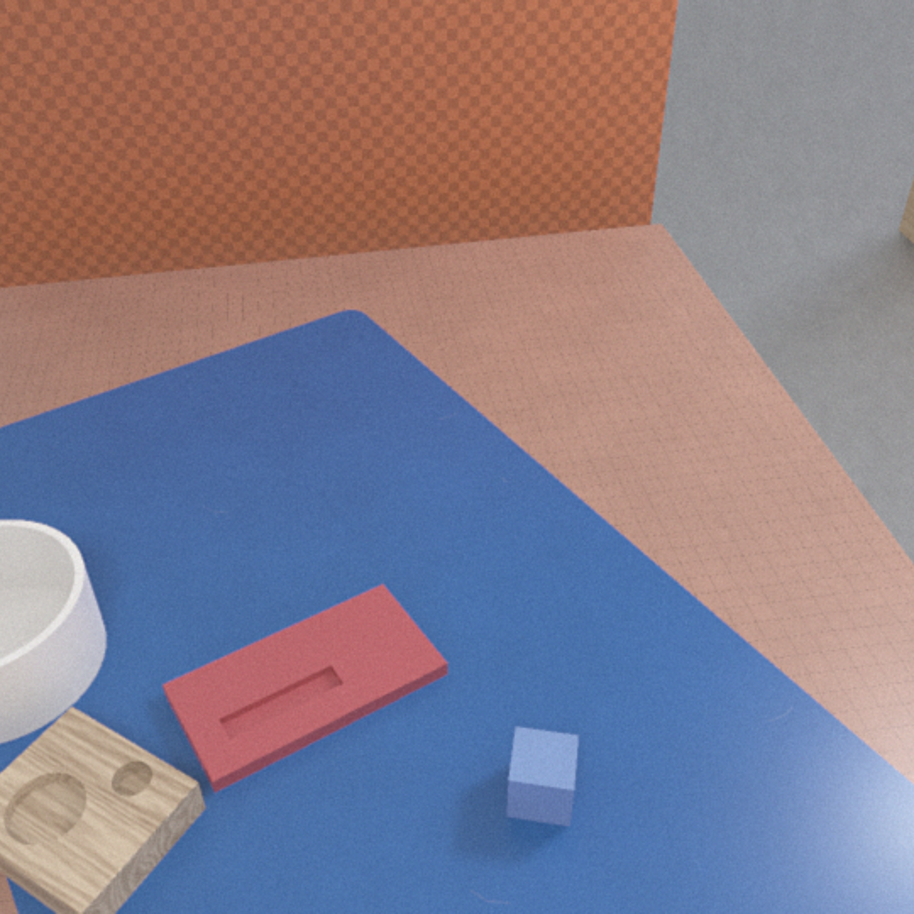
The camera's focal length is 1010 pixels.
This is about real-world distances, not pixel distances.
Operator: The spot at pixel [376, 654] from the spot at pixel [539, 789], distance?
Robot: 5 in
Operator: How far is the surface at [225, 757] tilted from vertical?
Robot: 90°
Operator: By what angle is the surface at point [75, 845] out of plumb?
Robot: 90°
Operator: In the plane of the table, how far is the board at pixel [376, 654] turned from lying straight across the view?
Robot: 33°
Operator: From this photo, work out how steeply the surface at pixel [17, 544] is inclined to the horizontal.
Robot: 90°
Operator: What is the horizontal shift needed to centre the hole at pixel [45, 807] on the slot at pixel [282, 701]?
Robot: 4 in
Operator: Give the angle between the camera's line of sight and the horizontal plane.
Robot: 39°
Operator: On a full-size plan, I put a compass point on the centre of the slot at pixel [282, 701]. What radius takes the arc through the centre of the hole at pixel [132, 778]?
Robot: 3 in
